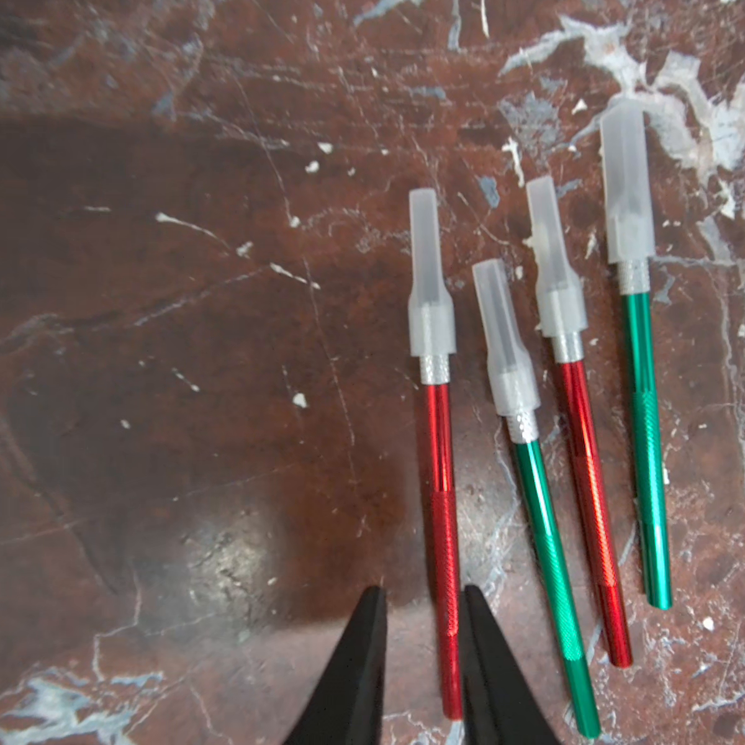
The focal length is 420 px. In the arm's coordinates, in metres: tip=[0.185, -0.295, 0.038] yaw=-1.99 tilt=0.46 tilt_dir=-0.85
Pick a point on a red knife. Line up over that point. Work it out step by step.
Red knife: at (441, 515)
Where the gripper would land: (401, 546)
Gap right in the picture ≈ 0.011 m
Gap up in the picture ≈ 0.010 m
Picture right, in the arm's axes = (cos(yaw), sin(yaw)) = (cos(-1.99), sin(-1.99)) = (-0.407, -0.913)
Picture up, in the arm's axes = (-sin(yaw), cos(yaw)) = (0.913, -0.407)
Move = gap right · picture right + gap up · picture up = 0.011 · (-0.407, -0.913) + 0.010 · (0.913, -0.407) = (0.005, -0.014) m
New position = tip + move = (0.185, -0.295) + (0.005, -0.014) = (0.190, -0.309) m
Distance to move = √(0.005² + (-0.014)²) = 0.015 m
Lined up already (within 0.02 m)? 0.015 < 0.02, so yes
